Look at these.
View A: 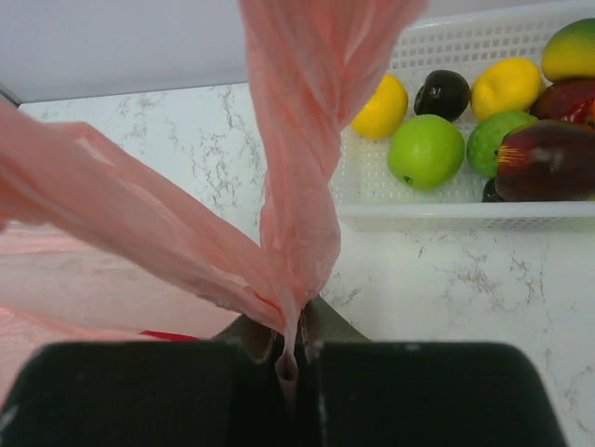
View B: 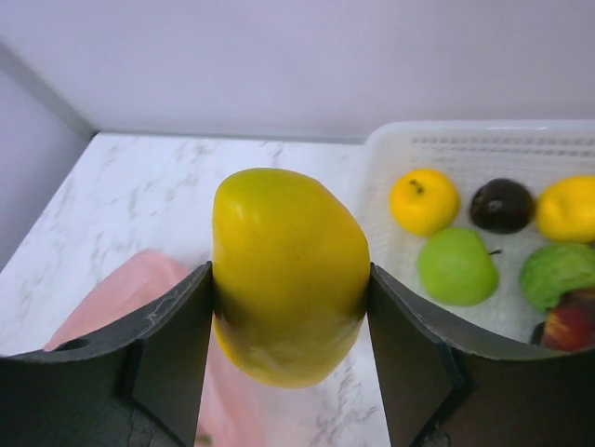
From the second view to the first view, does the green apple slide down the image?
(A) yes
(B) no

B

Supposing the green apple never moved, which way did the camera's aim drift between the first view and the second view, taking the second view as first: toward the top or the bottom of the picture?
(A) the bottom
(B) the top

A

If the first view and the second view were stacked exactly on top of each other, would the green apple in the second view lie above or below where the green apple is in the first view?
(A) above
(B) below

B

